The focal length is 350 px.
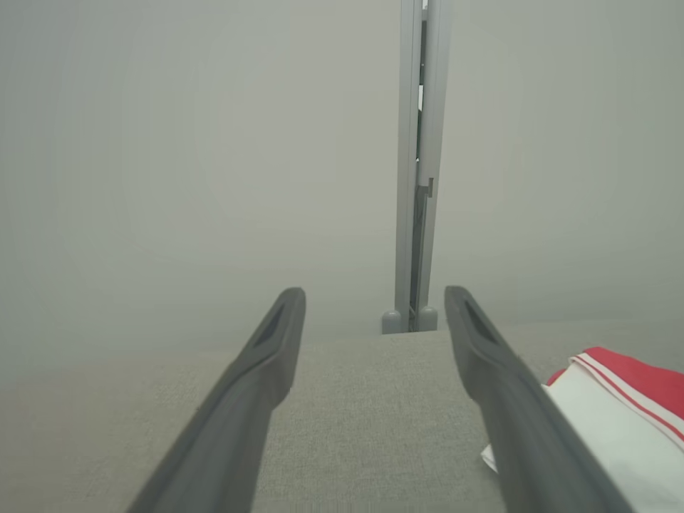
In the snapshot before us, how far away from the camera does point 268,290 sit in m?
0.669

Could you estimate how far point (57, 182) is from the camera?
59.5cm

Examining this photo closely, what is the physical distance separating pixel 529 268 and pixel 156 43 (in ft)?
2.391

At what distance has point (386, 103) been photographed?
55.2 cm

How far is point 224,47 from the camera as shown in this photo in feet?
1.720

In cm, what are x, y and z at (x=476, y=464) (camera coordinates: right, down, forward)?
(9.5, 14.8, 23.0)

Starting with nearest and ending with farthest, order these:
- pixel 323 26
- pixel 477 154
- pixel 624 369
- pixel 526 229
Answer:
pixel 624 369 < pixel 323 26 < pixel 477 154 < pixel 526 229

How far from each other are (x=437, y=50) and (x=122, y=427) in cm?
61.0

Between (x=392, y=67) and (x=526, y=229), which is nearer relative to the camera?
(x=392, y=67)

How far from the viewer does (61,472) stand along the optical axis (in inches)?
10.20

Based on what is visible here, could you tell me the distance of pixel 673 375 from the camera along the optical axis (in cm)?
23.4

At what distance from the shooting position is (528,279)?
675 millimetres

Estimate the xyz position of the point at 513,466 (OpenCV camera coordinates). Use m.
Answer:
(0.031, 0.038, 0.058)

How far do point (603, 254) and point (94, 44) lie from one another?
938 millimetres

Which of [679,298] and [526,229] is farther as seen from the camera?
[679,298]

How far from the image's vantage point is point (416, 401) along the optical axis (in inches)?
11.58

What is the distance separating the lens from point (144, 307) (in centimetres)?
68.1

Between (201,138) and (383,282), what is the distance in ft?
1.279

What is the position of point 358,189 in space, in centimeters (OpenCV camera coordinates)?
(3.0, -11.4, 60.1)

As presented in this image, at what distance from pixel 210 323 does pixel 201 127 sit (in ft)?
1.160

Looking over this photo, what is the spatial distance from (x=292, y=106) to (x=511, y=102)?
1.158ft

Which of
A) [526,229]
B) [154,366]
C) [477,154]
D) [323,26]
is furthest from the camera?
[526,229]

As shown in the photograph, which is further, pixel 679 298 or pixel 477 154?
pixel 679 298
